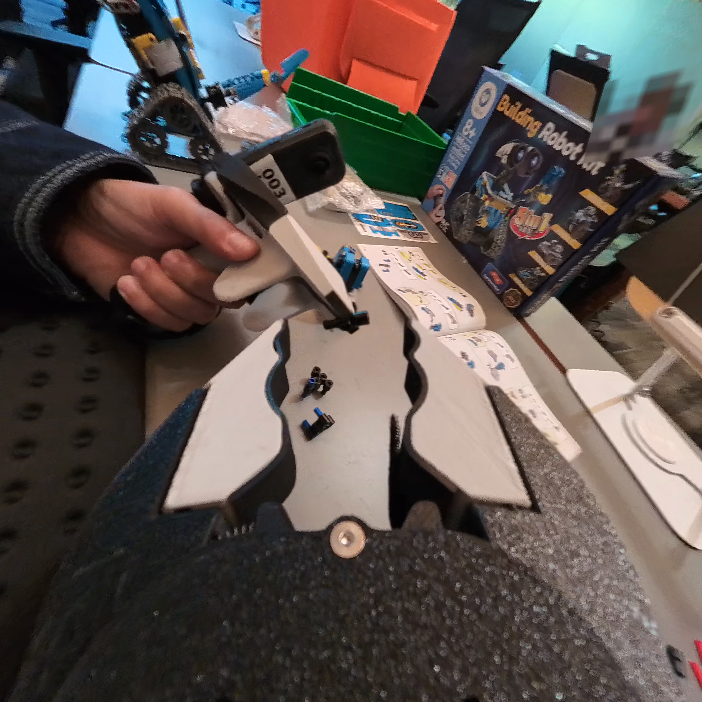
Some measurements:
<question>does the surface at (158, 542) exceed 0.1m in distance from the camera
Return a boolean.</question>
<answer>False</answer>
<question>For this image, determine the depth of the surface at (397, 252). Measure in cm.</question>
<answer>Approx. 46.4cm.</answer>
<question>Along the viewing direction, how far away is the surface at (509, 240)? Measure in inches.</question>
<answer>Approx. 18.2in.</answer>
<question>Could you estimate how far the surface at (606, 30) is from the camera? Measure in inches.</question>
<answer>Approx. 119.0in.</answer>
